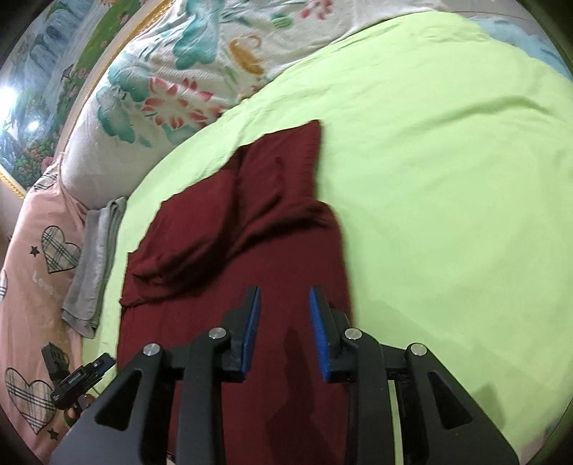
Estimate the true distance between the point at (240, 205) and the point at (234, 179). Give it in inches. 2.3
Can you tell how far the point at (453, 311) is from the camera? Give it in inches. 3.8
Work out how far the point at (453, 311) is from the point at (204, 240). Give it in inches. 9.5
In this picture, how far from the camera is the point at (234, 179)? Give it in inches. 11.8
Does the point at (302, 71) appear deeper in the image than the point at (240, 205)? Yes
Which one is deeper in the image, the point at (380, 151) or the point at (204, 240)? point at (204, 240)
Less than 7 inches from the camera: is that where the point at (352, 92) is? No
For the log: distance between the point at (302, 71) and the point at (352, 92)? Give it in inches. 7.7
